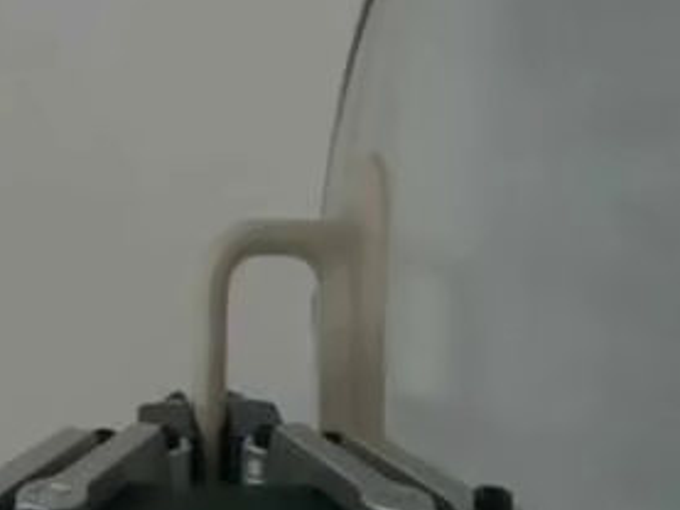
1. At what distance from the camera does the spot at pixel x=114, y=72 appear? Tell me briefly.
The spot at pixel x=114, y=72 sits 20.1 inches from the camera.
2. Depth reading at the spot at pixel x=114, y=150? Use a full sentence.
The spot at pixel x=114, y=150 is at a depth of 20.3 inches.
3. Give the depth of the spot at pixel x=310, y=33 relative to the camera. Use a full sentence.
The z-distance from the camera to the spot at pixel x=310, y=33 is 20.9 inches.
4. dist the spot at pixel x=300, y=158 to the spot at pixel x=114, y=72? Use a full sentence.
The segment joining the spot at pixel x=300, y=158 and the spot at pixel x=114, y=72 has a length of 5.4 inches.
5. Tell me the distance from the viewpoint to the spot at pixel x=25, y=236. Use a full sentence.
The camera depth at the spot at pixel x=25, y=236 is 20.1 inches.
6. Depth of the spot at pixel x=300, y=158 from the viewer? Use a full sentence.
The distance between the lens and the spot at pixel x=300, y=158 is 21.2 inches.
